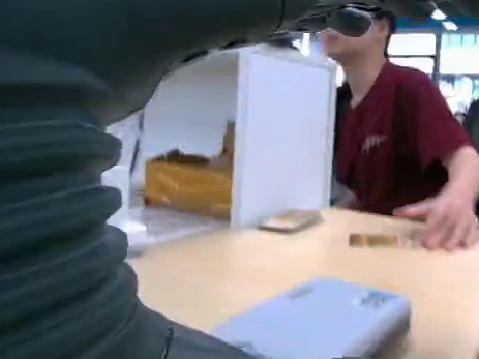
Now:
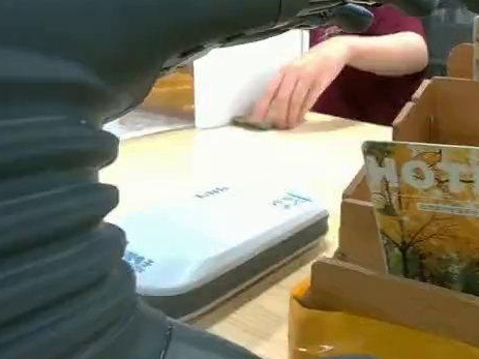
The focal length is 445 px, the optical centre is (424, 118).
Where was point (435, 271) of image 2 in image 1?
out of view
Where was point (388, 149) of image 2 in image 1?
out of view
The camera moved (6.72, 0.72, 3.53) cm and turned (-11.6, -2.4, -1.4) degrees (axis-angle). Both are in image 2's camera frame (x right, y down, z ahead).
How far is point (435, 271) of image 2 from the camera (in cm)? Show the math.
Match in image 1: out of view, so can't triangulate
Depth ≈ 14.6 cm
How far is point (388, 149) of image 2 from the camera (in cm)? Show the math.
Match in image 1: out of view, so can't triangulate
Depth ≈ 12.9 cm
